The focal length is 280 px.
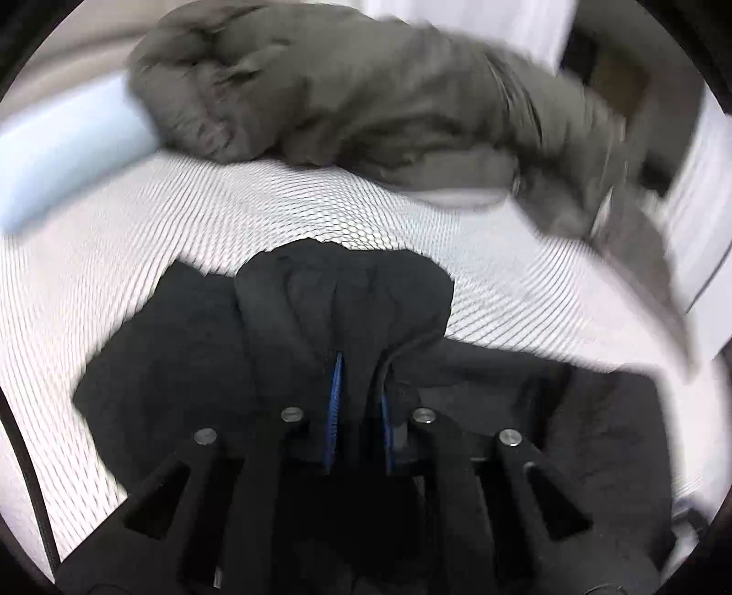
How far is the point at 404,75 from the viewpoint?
1.062ft

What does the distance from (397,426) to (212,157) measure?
1.478 feet

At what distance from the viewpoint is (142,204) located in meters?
0.25

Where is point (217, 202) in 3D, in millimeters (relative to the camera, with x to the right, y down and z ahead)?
(-170, -115, 293)

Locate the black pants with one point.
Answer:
[342,293]

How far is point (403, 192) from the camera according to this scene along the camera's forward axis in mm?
430

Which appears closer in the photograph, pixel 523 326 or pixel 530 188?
pixel 523 326

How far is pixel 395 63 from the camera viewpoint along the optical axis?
31.5 centimetres

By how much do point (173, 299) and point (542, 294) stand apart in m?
0.44

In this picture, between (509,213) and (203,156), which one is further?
(509,213)

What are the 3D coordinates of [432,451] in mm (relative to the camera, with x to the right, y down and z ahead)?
(19, 39, 62)

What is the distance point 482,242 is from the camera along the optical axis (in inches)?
15.89

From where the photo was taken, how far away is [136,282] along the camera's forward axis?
175mm

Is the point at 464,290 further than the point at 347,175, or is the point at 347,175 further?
the point at 347,175

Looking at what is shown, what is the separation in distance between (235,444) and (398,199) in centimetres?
42.5

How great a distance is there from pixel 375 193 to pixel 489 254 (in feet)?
0.65

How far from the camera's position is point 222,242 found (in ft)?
0.79

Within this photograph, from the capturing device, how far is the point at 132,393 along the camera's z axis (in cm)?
11.1
